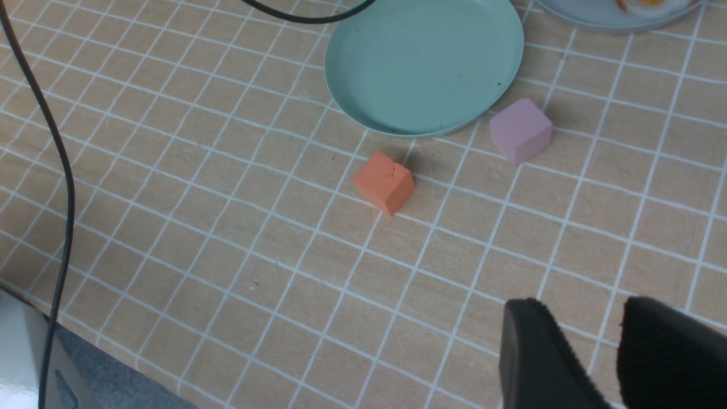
If x increases rightward in the image, is the image x of the pink cube seen at (x=521, y=126) minus the image x of the orange-red cube seen at (x=382, y=180) positive or negative?
positive

Is this statement true or false: the orange-red cube seen at (x=382, y=180) is not to the right of the pink cube seen at (x=521, y=126)?
true

